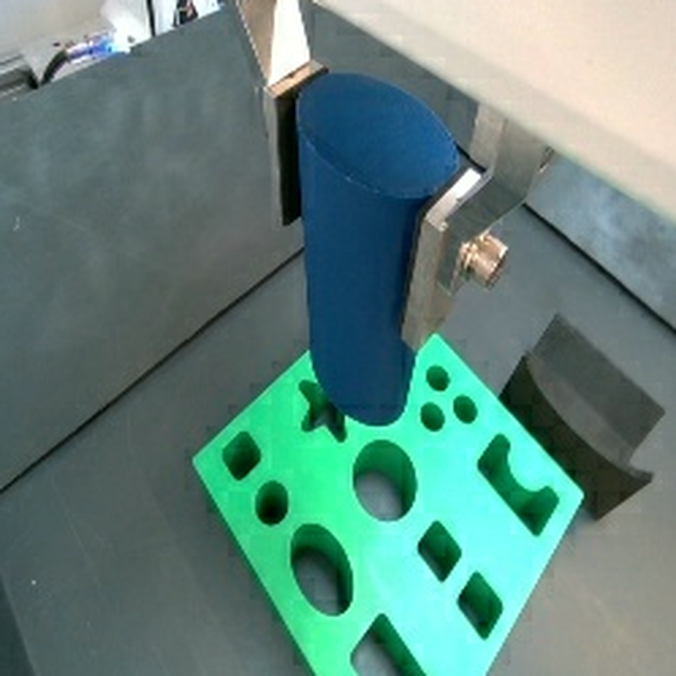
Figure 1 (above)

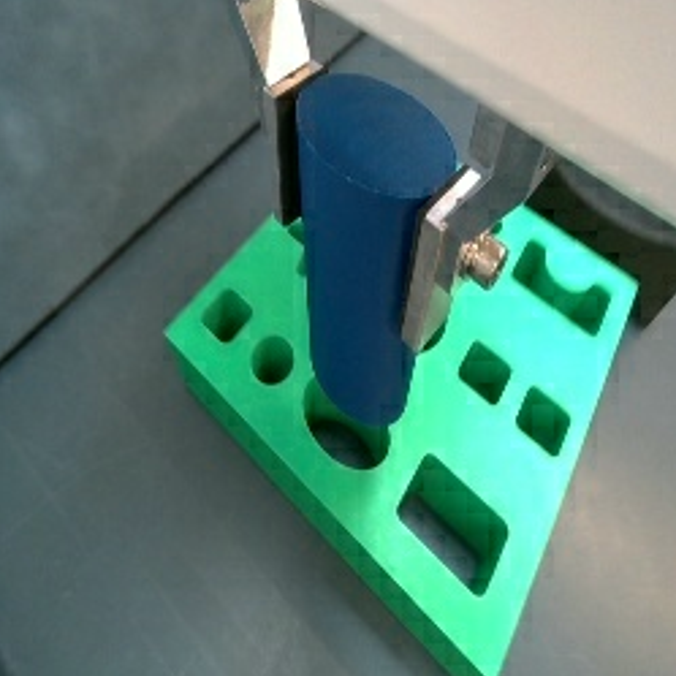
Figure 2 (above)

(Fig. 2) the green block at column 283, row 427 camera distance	24.1 cm
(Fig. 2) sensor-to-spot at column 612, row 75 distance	5.9 cm
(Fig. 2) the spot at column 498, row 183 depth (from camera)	10.5 cm
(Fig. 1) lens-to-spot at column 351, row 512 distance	33.0 cm
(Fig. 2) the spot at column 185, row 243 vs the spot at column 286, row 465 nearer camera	The spot at column 286, row 465
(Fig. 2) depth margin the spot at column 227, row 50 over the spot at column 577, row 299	10.0 cm
